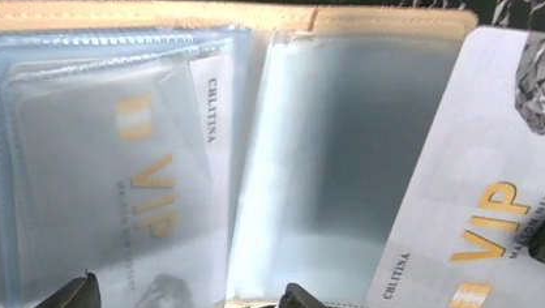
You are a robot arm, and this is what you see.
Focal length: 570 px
measured depth of the point at [174, 294]: 6.7 inches
measured depth of the point at [24, 285]: 5.7 inches
measured depth of the point at [197, 131]: 5.9 inches
measured depth of the point at [117, 75]: 5.2 inches
